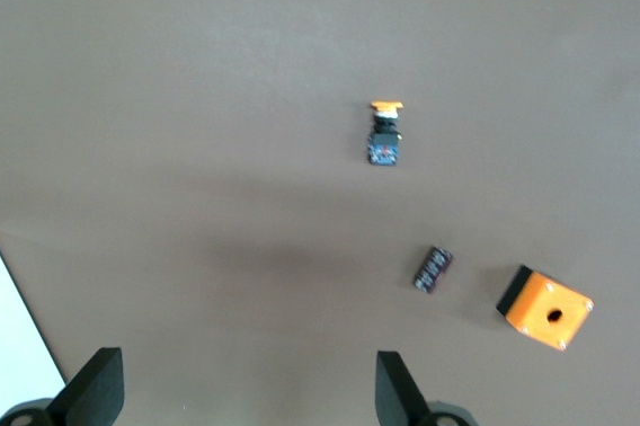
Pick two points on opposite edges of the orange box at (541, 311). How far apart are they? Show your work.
True span ≈ 8.0 cm
Edge pixels: (529, 336), (557, 282)
Span in pixels = √((557 - 529)² + (336 - 282)²) = 61 px
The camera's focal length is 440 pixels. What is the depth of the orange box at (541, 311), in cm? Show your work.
Distance = focal length · true span / span in pixels = 440 · 8.0 / 61 = 57.7 cm
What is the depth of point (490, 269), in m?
0.62
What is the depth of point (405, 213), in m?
0.60
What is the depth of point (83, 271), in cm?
63.2
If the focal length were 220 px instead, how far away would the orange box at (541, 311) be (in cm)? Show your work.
Distance = focal length · true span / span in pixels = 220 · 8.0 / 61 = 28.9 cm
